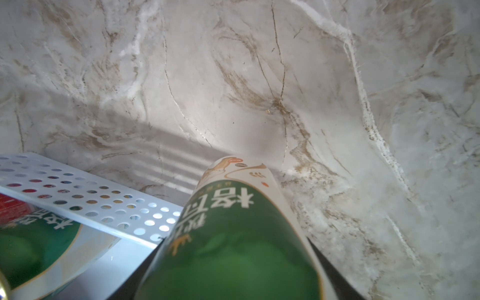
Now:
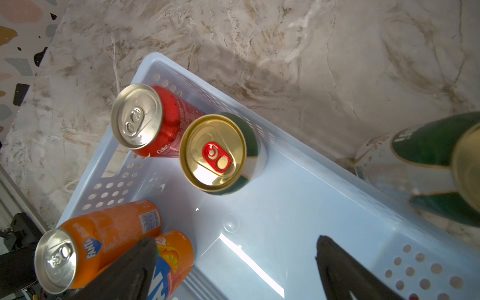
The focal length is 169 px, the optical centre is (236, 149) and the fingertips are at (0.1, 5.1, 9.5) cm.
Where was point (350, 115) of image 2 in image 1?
[204, 144]
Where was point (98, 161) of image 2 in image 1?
out of view
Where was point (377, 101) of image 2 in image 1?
[224, 125]
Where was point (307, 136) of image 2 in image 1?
[171, 174]
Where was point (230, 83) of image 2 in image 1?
[76, 133]
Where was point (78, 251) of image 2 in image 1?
out of view
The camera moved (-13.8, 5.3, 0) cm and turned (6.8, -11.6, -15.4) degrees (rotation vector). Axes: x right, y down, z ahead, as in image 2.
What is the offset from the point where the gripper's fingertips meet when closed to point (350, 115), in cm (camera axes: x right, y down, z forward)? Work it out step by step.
In image 1: (204, 144)
Lens distortion: small
Without the rotation = (204, 144) rotated by (-6.8, 11.6, 15.4) degrees = (238, 160)
Disparity in x = 238 − 350 = -112 px
Pixels from centre = 238 − 236 = 2 px
Depth = (focal length × move right − pixels from centre × move ahead) ÷ disparity = (169 × (-13.8) − 2 × 0) ÷ (-112) = (-2332.2 − 0) ÷ (-112) = -2332.2 ÷ (-112) = 20.8 cm
Right of the camera ≈ 14.1 cm
Down from the camera ≈ -3.9 cm
From the fingertips = (right, down, depth) − fingertips = (14.1, -3.9, 20.8) − (0.1, 5.1, 9.5) = (14.0, -9.0, 11.3) cm
Would closing now pinch that exact spot? no
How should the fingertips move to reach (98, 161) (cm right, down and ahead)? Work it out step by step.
In image 1: out of view, so can't triangulate
Depth by eye ≈ 19.6 cm
Right of the camera = (x − centre x) × depth ÷ focal length = (98 − 236) × 19.6 ÷ 169 = -16.0 cm
Down from the camera = (y − centre y) × depth ÷ focal length = (161 − 149) × 19.6 ÷ 169 = 1.4 cm
From the fingertips = (right, down, depth) − fingertips = (-16.0, 1.4, 19.6) − (0.1, 5.1, 9.5) = (-16.1, -3.7, 10.1) cm
Would closing now pinch that exact spot? no
